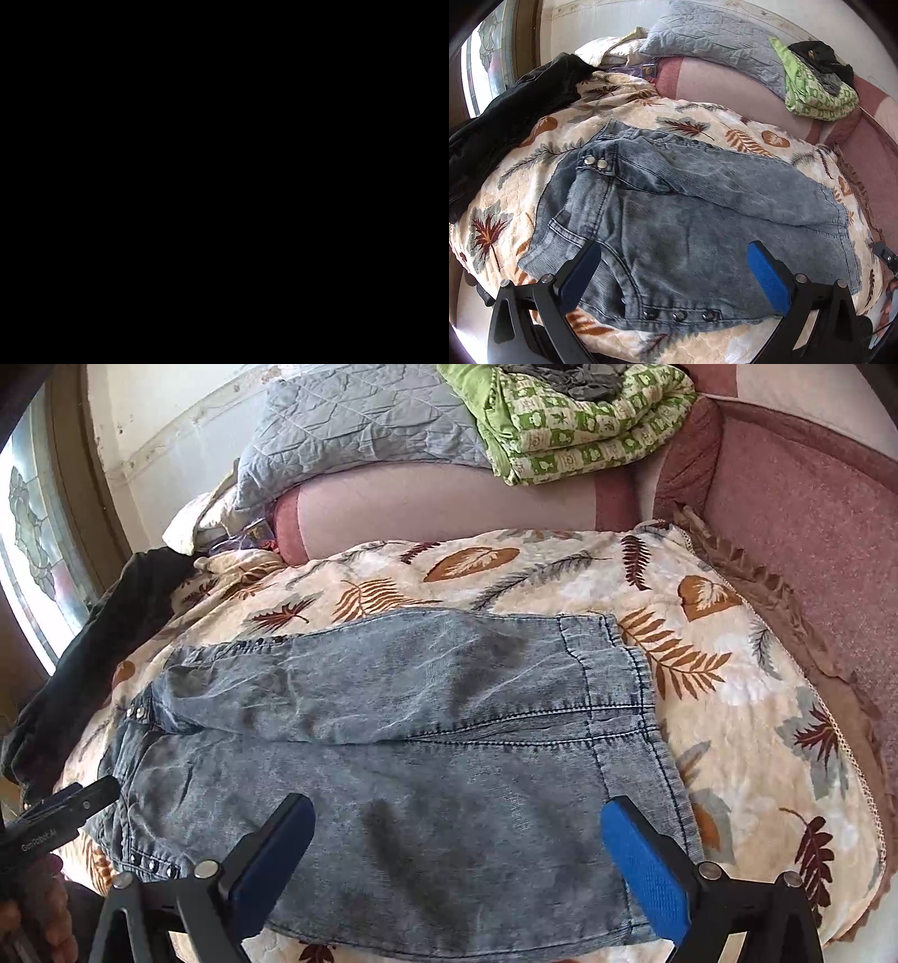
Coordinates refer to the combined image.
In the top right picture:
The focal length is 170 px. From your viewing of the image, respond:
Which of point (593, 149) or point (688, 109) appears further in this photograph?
point (688, 109)

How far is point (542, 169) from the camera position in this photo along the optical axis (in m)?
0.242

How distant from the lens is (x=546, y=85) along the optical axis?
0.306 metres

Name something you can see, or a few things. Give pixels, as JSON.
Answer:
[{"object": "black garment", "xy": [505, 117]}, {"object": "leaf-print bedspread", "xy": [519, 196]}]

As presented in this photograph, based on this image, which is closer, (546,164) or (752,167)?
(546,164)

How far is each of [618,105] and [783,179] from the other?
47.9cm

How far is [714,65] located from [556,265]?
2.401 ft

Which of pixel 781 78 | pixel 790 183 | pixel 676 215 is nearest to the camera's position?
pixel 676 215

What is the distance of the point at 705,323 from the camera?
0.145m

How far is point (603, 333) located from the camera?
0.132 metres

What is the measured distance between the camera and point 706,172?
264mm

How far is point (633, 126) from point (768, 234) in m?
0.370

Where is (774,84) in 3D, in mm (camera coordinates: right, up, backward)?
(391, 417, -479)

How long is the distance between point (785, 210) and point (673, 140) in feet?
0.845

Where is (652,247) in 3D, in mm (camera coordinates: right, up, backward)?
(-23, -61, -183)

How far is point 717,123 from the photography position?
1.505 ft

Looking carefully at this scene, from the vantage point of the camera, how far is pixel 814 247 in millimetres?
230

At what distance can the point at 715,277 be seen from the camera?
0.597 ft
